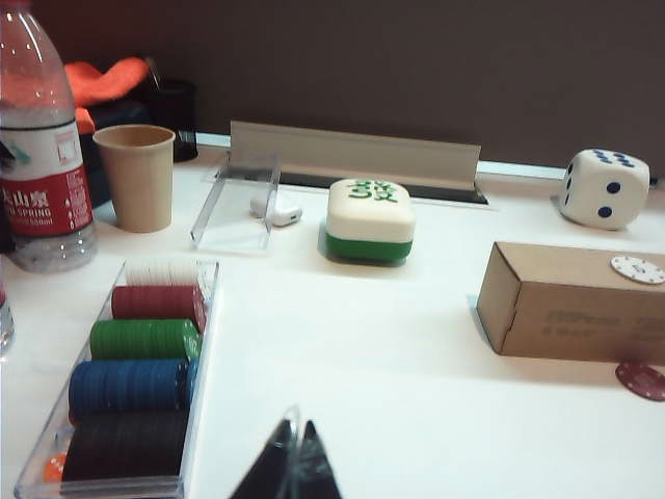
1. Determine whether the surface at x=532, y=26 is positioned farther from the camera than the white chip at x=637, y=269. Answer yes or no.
Yes
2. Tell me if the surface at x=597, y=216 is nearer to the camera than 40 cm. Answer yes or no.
No
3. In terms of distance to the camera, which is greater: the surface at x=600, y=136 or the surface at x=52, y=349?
Depth comparison of the surface at x=600, y=136 and the surface at x=52, y=349: the farther is the surface at x=600, y=136.
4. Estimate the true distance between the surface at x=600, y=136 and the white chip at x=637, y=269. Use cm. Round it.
Between the surface at x=600, y=136 and the white chip at x=637, y=269, the distance is 44 cm.
